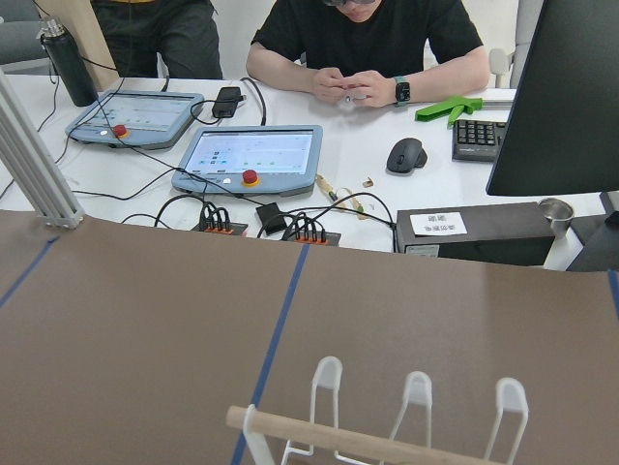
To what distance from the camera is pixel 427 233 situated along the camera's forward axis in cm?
69.5

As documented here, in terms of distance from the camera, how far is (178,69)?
4.789ft

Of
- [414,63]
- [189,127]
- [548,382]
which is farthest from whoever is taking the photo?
[414,63]

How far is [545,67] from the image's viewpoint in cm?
49.4

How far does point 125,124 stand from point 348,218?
0.631m

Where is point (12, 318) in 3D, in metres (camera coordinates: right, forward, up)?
(-0.402, 0.600, -0.117)

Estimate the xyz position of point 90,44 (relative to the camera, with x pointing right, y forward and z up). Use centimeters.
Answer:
(-60.4, 122.4, 51.3)

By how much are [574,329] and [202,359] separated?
437 millimetres

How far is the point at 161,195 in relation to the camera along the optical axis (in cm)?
93.1

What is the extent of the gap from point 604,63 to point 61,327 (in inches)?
28.51

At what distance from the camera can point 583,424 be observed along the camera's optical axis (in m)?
0.444

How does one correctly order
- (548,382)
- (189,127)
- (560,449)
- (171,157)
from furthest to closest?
(189,127), (171,157), (548,382), (560,449)

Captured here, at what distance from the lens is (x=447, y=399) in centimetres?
47.5

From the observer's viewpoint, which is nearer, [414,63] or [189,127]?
[189,127]

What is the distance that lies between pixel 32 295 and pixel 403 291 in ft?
1.682

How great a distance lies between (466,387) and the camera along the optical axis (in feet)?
1.582

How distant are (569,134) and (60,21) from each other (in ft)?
3.914

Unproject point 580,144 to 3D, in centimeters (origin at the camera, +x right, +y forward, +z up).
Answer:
(34.7, 57.3, 11.1)

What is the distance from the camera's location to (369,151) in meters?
0.973

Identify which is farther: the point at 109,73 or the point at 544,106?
the point at 109,73

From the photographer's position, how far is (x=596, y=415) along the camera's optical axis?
0.450m

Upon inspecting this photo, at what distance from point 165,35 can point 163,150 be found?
0.656 meters

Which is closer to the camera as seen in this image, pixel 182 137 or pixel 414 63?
pixel 182 137
